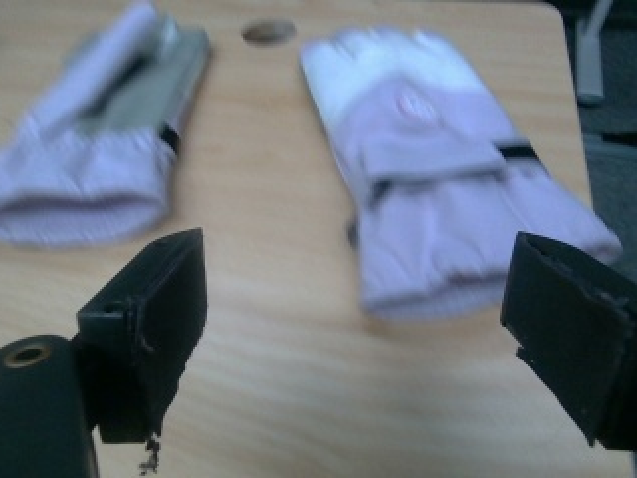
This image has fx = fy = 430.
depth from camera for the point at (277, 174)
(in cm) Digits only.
27

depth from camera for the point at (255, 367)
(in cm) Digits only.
19

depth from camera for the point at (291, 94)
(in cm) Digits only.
33

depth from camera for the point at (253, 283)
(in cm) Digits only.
22

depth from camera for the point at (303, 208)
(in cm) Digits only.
25

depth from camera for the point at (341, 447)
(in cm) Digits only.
17

